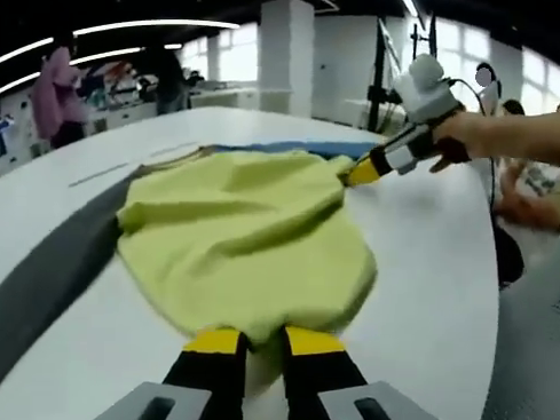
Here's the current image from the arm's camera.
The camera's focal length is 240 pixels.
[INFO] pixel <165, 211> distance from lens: 216 mm
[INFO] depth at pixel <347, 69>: 4226 mm
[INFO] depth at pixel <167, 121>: 764 mm
